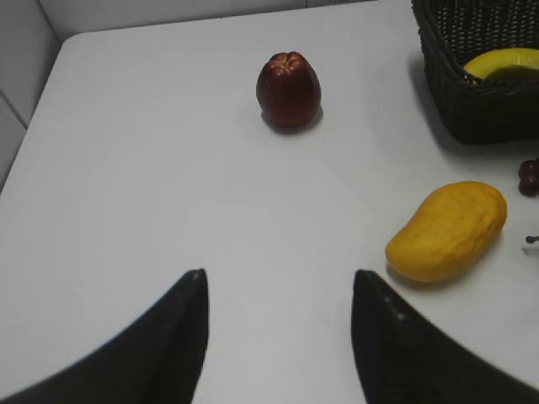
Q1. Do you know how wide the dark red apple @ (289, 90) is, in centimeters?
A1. Probably around 7 centimeters.

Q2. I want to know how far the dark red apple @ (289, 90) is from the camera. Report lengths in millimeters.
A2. Looks like 448 millimeters.

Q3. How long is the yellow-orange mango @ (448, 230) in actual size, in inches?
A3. Somewhere around 4 inches.

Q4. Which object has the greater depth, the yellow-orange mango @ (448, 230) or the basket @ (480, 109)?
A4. The basket is further.

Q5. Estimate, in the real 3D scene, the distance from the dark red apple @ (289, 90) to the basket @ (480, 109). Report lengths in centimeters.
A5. Best guess: 19 centimeters.

